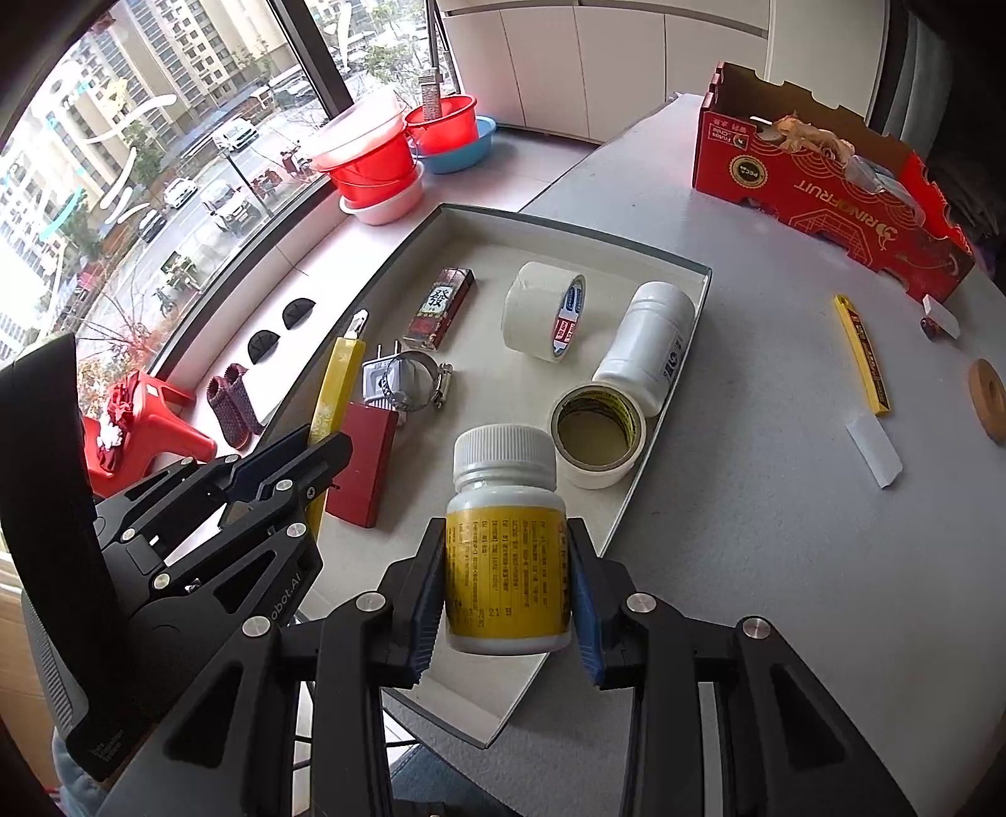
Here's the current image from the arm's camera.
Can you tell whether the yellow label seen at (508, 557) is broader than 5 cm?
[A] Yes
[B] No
[B] No
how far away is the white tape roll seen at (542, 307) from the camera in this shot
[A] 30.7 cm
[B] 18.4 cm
[B] 18.4 cm
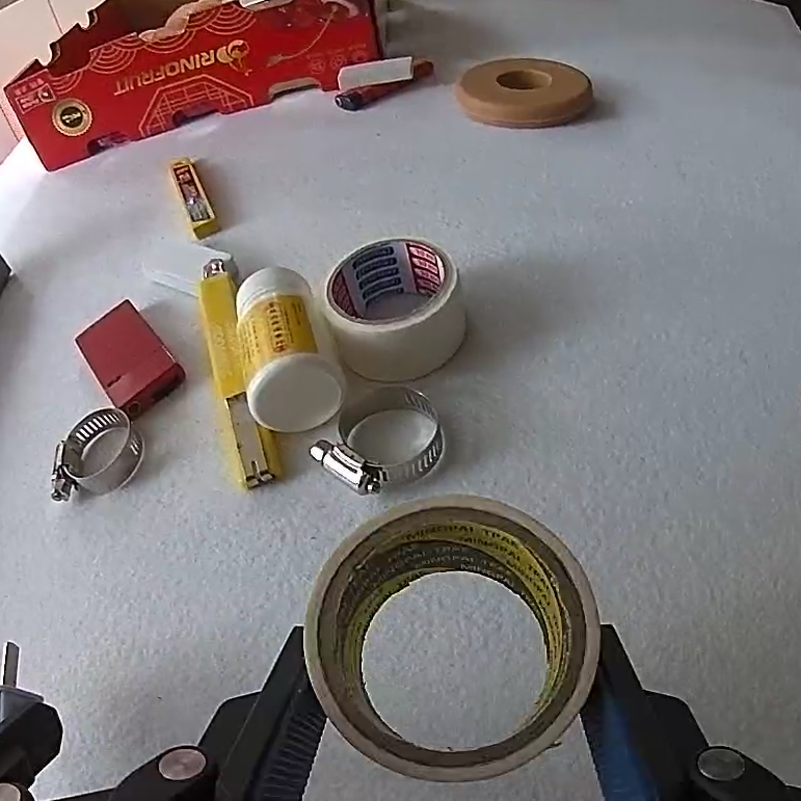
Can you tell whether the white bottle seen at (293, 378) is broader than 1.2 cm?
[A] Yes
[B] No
[A] Yes
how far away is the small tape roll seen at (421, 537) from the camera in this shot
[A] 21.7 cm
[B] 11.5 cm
[B] 11.5 cm
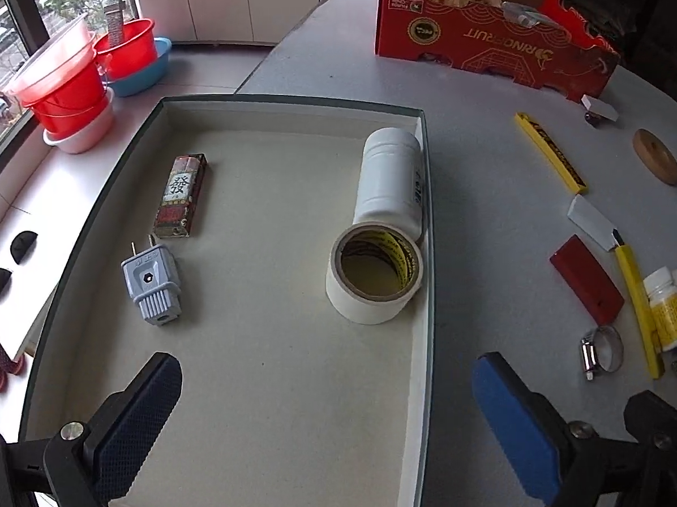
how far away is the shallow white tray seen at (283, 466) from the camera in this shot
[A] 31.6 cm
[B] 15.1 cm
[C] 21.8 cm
[B] 15.1 cm
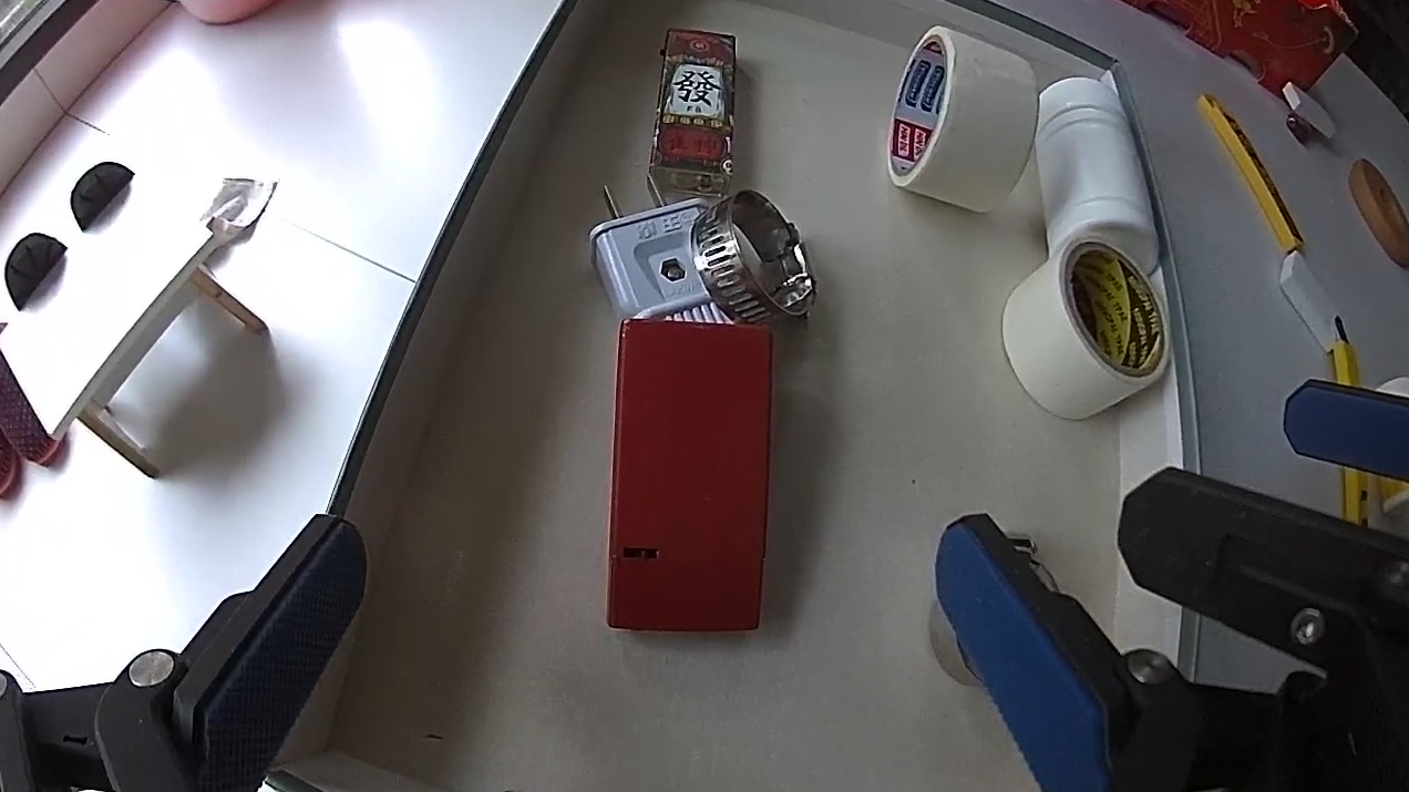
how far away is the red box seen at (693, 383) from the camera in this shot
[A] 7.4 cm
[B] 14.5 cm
[B] 14.5 cm
